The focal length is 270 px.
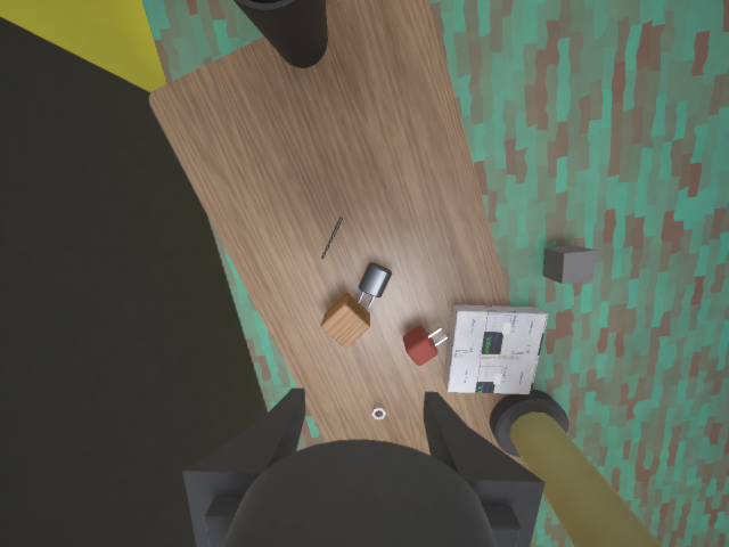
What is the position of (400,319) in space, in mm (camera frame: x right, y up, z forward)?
(42, -54, 319)

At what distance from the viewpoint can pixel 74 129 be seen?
507mm

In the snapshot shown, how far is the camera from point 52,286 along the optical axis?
435 millimetres

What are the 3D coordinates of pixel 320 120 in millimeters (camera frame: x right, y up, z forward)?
(-43, 150, 265)

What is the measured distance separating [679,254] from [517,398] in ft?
0.778

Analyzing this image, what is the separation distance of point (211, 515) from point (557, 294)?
35.6 centimetres

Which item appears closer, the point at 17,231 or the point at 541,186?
the point at 541,186

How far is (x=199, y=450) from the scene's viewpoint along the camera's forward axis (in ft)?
2.265

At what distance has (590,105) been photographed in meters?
0.261

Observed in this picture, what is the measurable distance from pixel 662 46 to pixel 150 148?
931 millimetres

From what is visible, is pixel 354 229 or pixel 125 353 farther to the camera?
pixel 125 353

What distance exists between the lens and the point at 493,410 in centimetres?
34.7

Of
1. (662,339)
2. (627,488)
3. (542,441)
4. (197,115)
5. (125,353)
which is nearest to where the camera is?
(197,115)

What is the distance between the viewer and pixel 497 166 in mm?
275

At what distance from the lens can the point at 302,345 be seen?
329mm

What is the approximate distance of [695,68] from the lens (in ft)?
0.828

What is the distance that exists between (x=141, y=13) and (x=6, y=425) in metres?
1.301
